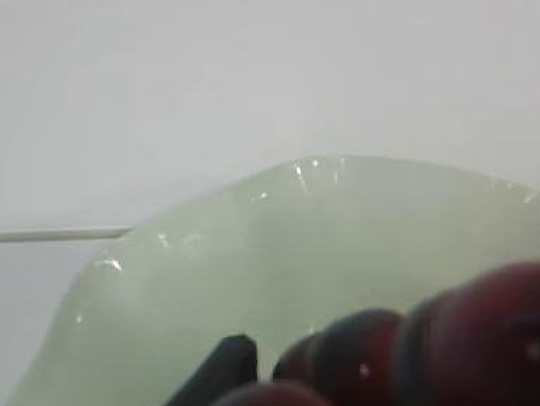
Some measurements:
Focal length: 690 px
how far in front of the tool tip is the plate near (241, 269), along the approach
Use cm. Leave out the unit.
9.9

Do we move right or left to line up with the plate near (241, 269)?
left

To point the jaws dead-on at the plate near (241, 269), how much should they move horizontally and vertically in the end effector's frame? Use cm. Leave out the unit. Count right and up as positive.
[-3.4, -2.7]

